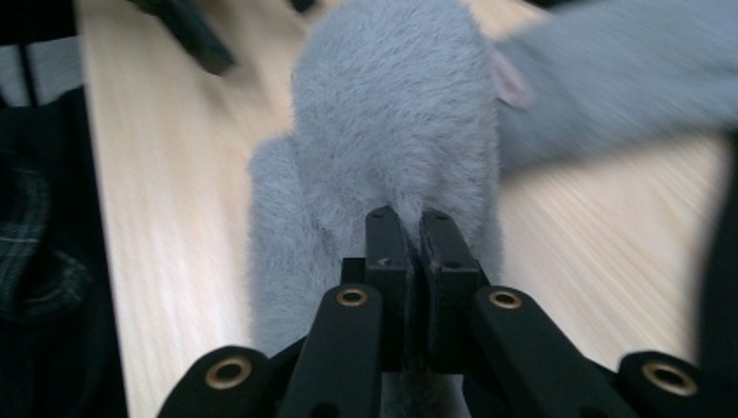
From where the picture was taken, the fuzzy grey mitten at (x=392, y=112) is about 0.129 m away.
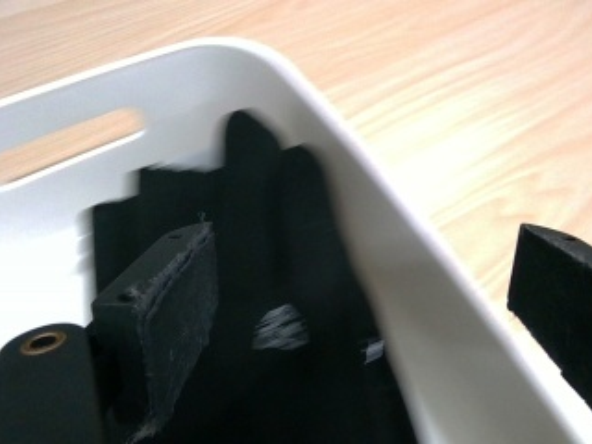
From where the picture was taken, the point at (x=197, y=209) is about 0.230 m away.
